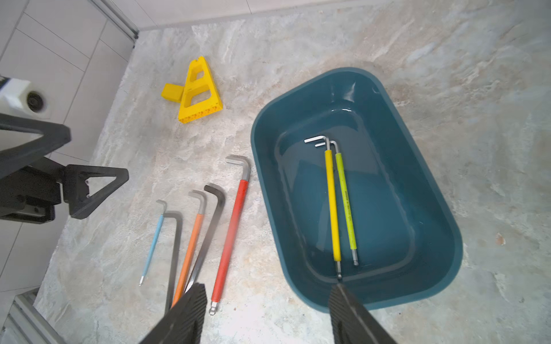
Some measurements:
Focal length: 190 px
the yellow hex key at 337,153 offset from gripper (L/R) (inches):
4 to the right
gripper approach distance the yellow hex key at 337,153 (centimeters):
20
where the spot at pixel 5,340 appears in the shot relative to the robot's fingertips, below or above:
below
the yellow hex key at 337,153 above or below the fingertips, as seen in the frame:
above
